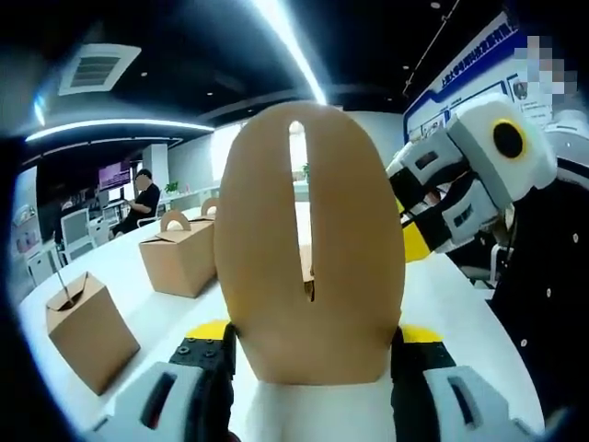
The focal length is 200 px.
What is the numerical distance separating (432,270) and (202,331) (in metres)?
0.318

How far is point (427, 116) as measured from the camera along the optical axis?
2.287 meters

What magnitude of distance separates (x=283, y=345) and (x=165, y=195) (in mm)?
4530

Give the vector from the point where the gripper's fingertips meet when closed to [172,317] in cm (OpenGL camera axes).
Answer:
(-17.1, -5.3, -6.3)

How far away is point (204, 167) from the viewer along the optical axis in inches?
185.13

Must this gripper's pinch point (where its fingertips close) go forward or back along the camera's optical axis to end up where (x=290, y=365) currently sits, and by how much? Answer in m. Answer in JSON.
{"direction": "back", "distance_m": 0.019}

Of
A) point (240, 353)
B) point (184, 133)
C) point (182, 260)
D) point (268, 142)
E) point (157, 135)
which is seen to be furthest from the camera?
point (184, 133)

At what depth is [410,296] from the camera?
0.706ft

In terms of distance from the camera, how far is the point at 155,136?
3483 mm

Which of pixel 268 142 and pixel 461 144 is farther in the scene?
pixel 461 144

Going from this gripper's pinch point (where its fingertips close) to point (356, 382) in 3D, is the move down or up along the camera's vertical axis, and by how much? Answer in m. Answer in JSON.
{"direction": "down", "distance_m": 0.061}

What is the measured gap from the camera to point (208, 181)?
189.25 inches

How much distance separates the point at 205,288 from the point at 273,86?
3830 mm

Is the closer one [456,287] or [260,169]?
[260,169]

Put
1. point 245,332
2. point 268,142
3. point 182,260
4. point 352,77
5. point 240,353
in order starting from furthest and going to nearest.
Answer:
point 352,77
point 182,260
point 240,353
point 245,332
point 268,142

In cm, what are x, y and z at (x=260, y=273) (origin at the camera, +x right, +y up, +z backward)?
(-2.1, -1.7, -8.4)

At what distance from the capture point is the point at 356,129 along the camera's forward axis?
0.067 m

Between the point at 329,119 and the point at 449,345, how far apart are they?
0.692 feet

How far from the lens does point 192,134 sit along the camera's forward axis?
4.312 metres

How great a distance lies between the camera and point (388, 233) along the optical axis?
75 millimetres

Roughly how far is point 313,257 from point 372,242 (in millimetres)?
25

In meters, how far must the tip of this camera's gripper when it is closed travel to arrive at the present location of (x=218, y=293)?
0.175

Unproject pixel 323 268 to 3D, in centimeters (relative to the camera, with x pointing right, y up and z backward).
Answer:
(0.6, -1.4, -8.2)

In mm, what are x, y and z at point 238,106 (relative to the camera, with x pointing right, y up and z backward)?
(-1492, 2777, -3293)

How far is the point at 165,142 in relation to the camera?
408.6cm

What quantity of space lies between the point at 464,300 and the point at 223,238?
0.278 meters

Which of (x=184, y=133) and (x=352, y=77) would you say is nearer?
(x=352, y=77)
